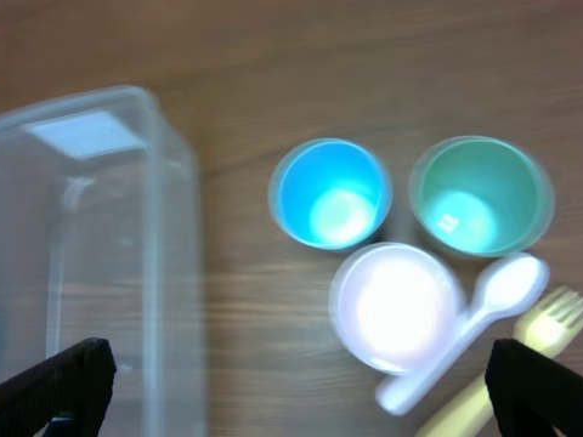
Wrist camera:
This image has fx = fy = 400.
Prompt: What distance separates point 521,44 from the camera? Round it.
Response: 34 cm

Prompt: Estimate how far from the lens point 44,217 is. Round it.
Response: 40 cm

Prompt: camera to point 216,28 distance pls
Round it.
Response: 43 cm

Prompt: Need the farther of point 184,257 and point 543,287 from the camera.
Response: Point 184,257

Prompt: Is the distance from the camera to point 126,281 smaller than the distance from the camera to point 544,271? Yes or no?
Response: No

